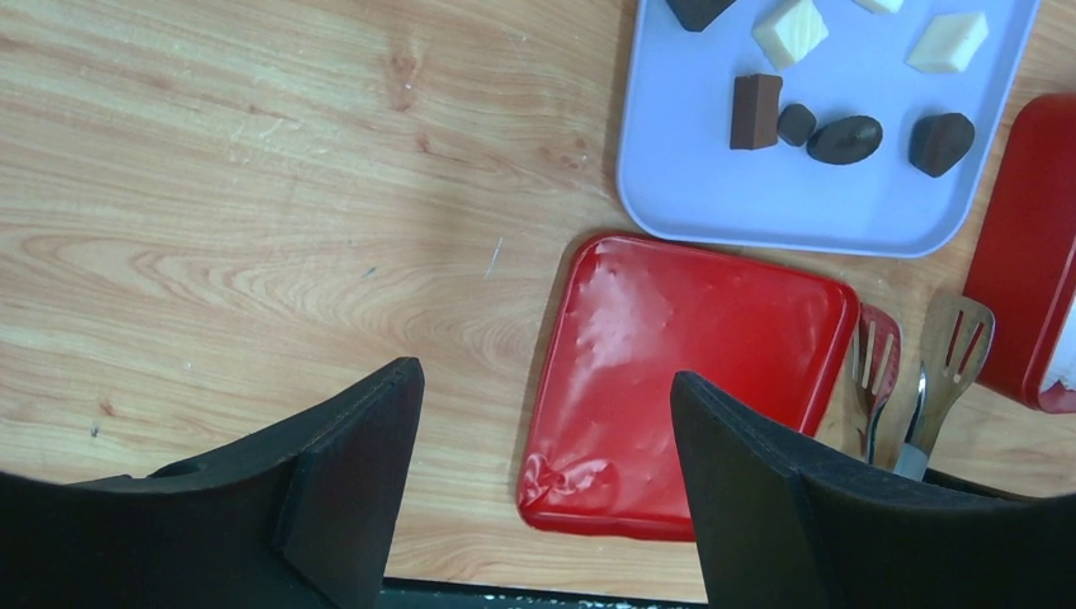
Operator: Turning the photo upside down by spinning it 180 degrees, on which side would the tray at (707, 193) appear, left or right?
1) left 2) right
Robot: 1
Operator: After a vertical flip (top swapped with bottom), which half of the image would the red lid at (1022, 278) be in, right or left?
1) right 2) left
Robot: 1
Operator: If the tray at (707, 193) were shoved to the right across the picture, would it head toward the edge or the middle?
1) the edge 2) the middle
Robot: 1
